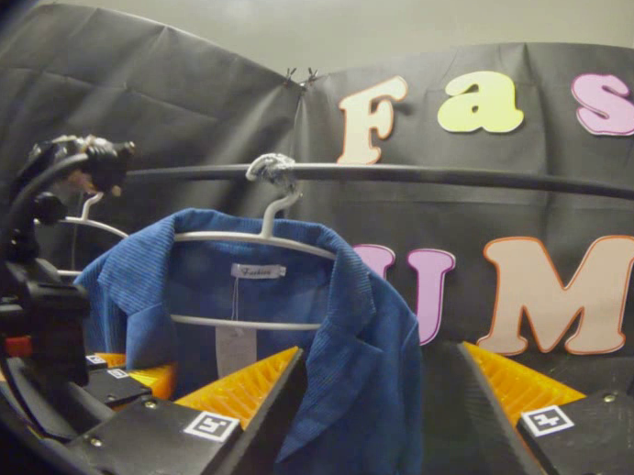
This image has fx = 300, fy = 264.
[request] How far is the spot at pixel (520, 135) from where the picture was taken?
A) 53.5 centimeters B) 188.2 centimeters C) 100.3 centimeters
[reply] A
[request] what's the real distance the spot at pixel (476, 403) to the spot at pixel (321, 68)
A) 145.3 centimeters B) 97.5 centimeters C) 43.9 centimeters D) 65.4 centimeters
[reply] A
[request] Please estimate how far the spot at pixel (172, 239) lies from the spot at pixel (583, 153).
A) 23.0 centimeters B) 51.8 centimeters C) 77.9 centimeters D) 34.5 centimeters
[reply] C
[request] Length of the straight line joining the spot at pixel (520, 135) and the spot at pixel (501, 275)?
A) 39.2 centimeters B) 5.6 centimeters C) 20.5 centimeters D) 10.7 centimeters
[reply] A
[request] Which is nearer to us in this shot, the spot at pixel (321, 68) or the spot at pixel (593, 284)?
A) the spot at pixel (321, 68) B) the spot at pixel (593, 284)
[reply] B
[request] Along the viewing direction, how far away is the spot at pixel (172, 239)?
A) 24.0 centimeters B) 13.5 centimeters
[reply] A
[request] How far is the spot at pixel (476, 403) from me, looking through this camera?
A) 8.4 centimeters B) 16.9 centimeters C) 34.2 centimeters
[reply] A
[request] The spot at pixel (583, 153) — depth?
A) 70.4 centimeters B) 42.8 centimeters
[reply] B
